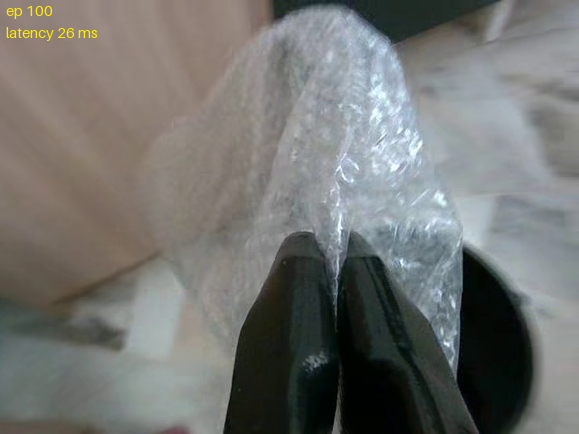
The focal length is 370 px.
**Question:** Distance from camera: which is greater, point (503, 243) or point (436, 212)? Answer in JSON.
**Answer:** {"answer": "point (503, 243)"}

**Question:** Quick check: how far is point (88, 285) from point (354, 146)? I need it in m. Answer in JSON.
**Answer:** {"answer_m": 0.820}

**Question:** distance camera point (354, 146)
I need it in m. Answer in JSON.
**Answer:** {"answer_m": 0.113}

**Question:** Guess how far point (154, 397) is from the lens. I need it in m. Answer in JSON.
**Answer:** {"answer_m": 0.758}

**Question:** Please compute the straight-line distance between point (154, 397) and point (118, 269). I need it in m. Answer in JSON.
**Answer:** {"answer_m": 0.274}

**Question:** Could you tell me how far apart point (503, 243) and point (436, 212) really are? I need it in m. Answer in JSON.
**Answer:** {"answer_m": 0.797}

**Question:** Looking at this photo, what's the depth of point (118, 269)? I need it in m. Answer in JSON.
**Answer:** {"answer_m": 0.773}

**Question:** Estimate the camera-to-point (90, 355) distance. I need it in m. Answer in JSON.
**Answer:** {"answer_m": 0.797}

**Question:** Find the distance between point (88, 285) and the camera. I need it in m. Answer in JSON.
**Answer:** {"answer_m": 0.779}

